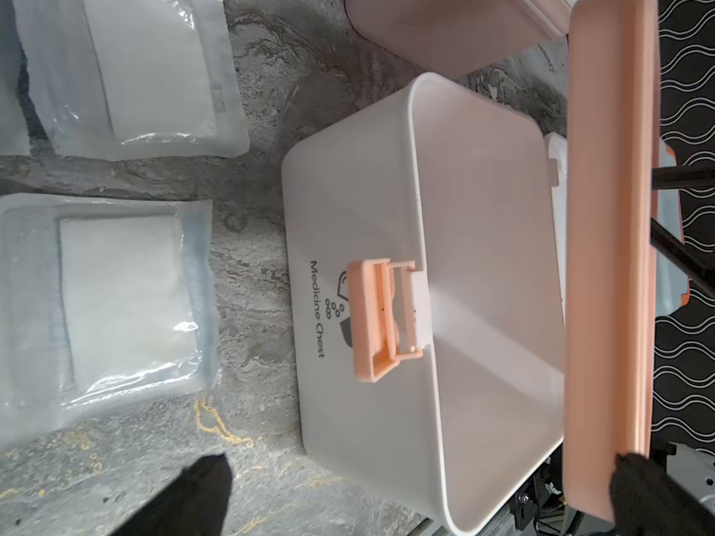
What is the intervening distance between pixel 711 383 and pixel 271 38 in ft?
2.508

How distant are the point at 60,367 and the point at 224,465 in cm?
14.8

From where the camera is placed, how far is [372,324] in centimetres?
16.7

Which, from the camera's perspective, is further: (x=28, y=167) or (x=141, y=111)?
(x=141, y=111)

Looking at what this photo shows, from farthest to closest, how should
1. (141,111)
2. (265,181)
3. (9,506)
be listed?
(265,181) → (141,111) → (9,506)

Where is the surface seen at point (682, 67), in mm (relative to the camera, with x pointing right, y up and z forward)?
(538, 312, 578)

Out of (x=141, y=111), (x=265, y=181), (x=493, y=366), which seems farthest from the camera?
(x=493, y=366)

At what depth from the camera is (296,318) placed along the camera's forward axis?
0.912ft

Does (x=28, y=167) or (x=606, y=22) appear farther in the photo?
(x=28, y=167)

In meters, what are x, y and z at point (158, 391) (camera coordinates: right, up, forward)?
(-0.099, -0.060, 0.234)

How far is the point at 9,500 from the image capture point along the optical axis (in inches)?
7.86

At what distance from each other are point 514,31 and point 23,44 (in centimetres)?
30.7

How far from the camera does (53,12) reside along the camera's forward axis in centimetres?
21.4

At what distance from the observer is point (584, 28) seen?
0.148 meters

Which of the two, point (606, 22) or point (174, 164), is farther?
point (174, 164)

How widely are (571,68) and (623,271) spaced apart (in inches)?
3.18

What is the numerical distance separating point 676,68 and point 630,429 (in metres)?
0.717

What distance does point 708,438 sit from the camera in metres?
0.583

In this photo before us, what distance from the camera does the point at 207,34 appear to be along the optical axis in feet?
0.832

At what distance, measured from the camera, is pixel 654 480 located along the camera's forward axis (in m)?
0.078

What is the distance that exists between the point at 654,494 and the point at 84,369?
0.762 feet

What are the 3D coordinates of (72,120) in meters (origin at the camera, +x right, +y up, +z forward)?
(-0.132, 0.066, 0.217)

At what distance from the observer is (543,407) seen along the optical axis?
289 mm
